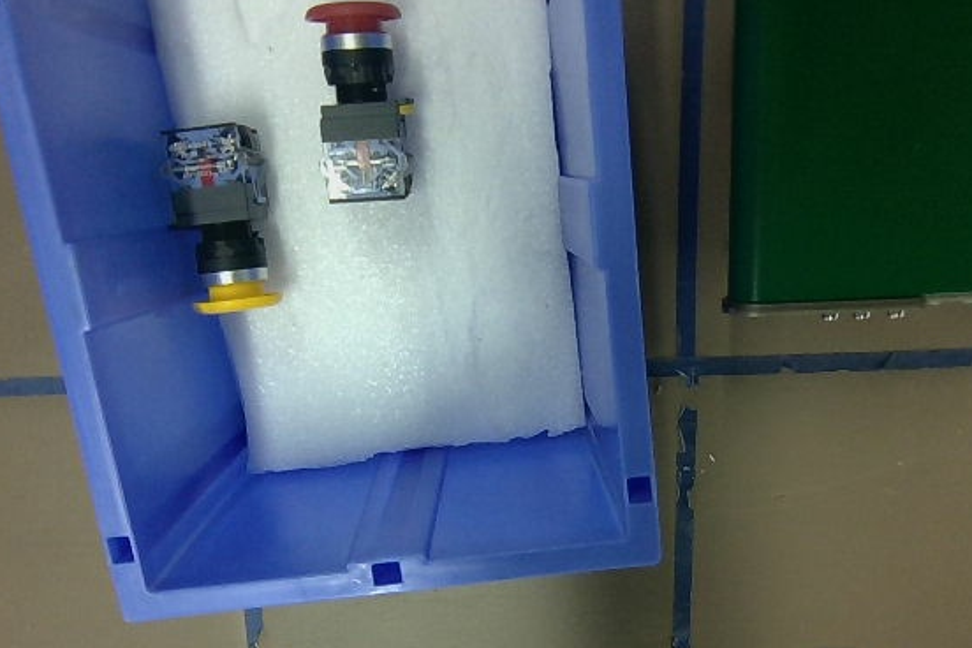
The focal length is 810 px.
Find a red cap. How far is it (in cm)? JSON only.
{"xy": [346, 18], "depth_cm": 33.0}
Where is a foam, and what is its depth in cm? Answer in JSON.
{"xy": [421, 328], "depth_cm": 38.9}
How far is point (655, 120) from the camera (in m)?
0.394
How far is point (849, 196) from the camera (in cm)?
34.5
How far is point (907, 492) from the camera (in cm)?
44.5
